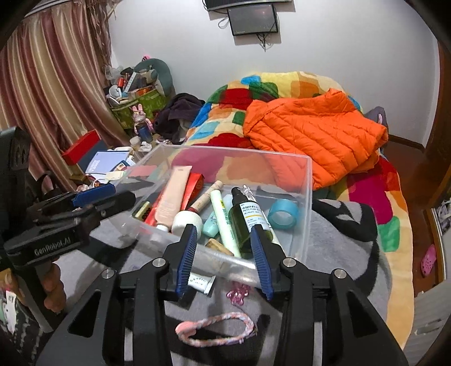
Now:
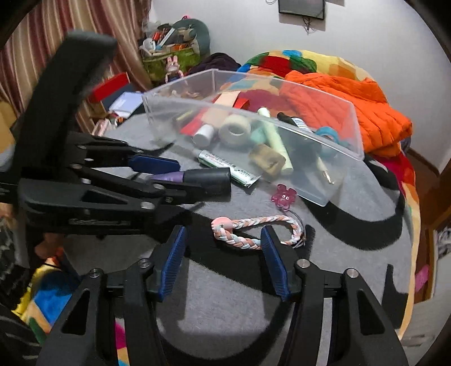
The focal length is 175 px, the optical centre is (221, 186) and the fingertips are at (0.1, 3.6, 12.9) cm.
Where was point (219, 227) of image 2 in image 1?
[180, 333]
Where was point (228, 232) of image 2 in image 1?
[189, 336]
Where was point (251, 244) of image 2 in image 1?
[208, 344]
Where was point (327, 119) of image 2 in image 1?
[288, 176]
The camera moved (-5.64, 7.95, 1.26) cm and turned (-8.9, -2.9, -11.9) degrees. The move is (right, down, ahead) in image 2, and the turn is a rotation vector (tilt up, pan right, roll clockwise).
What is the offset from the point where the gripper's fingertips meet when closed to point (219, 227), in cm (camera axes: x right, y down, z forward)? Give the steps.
Same point in image 1: (180, 333)
Lens distortion: too large to triangulate
Estimated depth ≈ 12.6 cm
Right of the camera = (x - centre x) · depth / focal length = (219 - 221) · 12.6 / 175 = -0.1 cm
Down from the camera = (y - centre y) · depth / focal length = (227 - 186) · 12.6 / 175 = 3.0 cm
Offset = (right, down, depth) - fingertips = (-0.1, 3.0, 12.6) - (0.1, 3.6, 12.9) = (-0.2, -0.6, -0.3) cm
Is that point where the fingertips would close? yes
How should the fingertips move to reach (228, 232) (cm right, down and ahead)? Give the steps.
Same point in image 1: (189, 336)
Lens distortion: too large to triangulate
Estimated depth ≈ 12.3 cm
Right of the camera = (x - centre x) · depth / focal length = (228 - 221) · 12.3 / 175 = 0.5 cm
Down from the camera = (y - centre y) · depth / focal length = (232 - 186) · 12.3 / 175 = 3.2 cm
Offset = (right, down, depth) - fingertips = (0.5, 3.2, 12.3) - (0.1, 3.6, 12.9) = (0.4, -0.4, -0.6) cm
Is that point where the fingertips would close? yes
